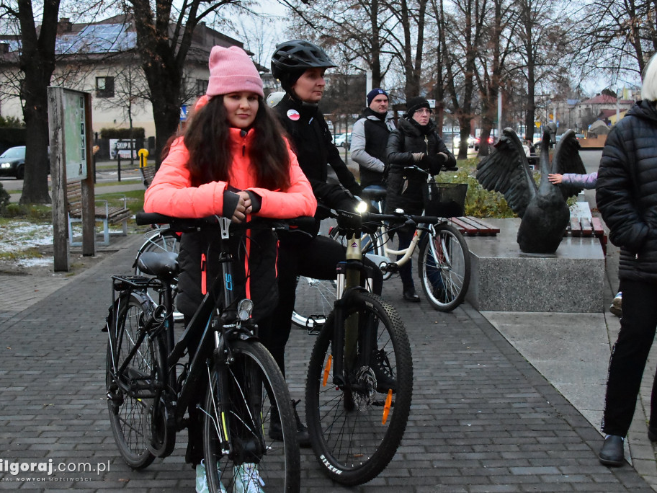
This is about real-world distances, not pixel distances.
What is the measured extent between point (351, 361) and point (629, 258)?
4.91 ft

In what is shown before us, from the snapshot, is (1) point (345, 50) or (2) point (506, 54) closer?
(1) point (345, 50)

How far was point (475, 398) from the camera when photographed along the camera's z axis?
16.9 feet

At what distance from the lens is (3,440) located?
14.4 ft

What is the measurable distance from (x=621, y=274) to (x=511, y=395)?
137cm

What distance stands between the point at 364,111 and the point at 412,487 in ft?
19.0

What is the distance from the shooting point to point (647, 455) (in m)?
4.22

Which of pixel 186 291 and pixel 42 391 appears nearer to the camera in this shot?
pixel 186 291

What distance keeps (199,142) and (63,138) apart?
7.73 meters

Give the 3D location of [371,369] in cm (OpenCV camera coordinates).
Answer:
(19, 56, 373)

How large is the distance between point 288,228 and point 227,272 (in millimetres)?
297

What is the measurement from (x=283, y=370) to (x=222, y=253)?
1.17m

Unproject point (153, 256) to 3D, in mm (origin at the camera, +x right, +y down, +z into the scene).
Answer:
(-790, 47, 3683)

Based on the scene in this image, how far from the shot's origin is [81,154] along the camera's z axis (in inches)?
450

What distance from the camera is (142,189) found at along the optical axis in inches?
1030

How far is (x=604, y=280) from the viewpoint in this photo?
7600mm

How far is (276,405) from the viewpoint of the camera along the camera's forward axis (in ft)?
9.71

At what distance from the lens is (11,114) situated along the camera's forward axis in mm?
68028

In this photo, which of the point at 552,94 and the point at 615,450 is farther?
the point at 552,94

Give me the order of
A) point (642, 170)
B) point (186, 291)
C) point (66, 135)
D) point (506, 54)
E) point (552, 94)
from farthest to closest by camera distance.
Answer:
point (552, 94) → point (506, 54) → point (66, 135) → point (642, 170) → point (186, 291)

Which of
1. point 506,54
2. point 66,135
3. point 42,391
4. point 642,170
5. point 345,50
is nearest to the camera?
point 642,170

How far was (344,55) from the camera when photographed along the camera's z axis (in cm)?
2753

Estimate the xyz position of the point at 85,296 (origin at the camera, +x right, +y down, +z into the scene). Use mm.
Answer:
(-2580, 531, 8671)
